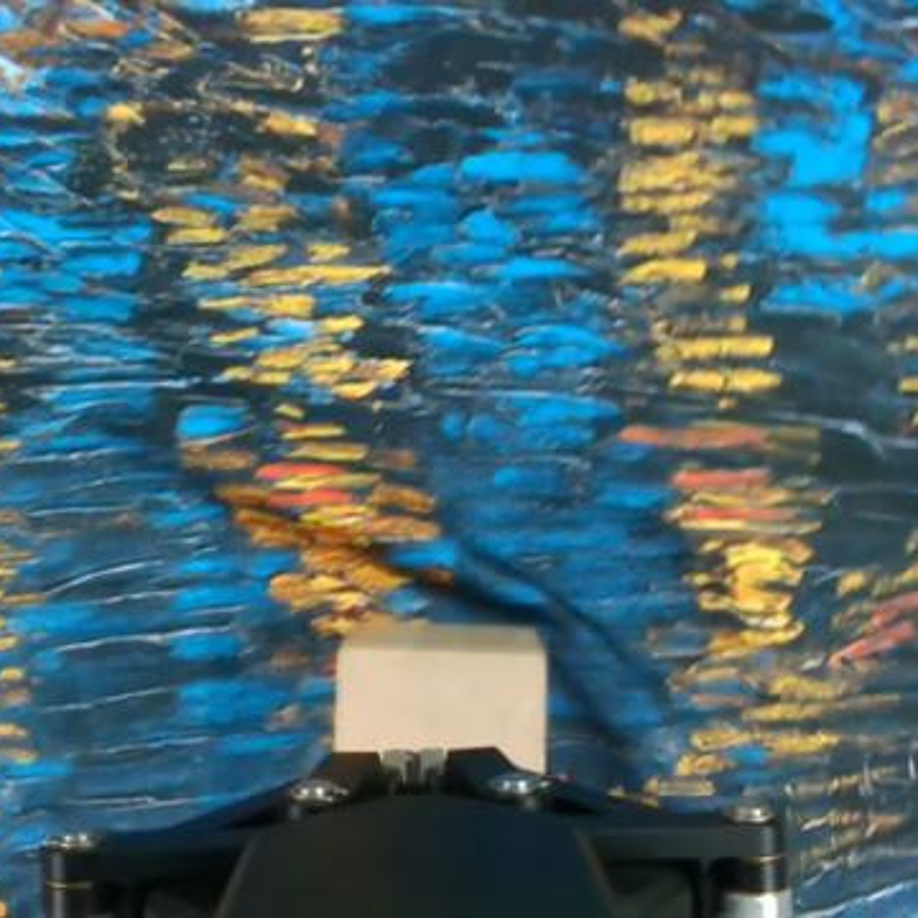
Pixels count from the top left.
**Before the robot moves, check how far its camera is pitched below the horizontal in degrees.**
88

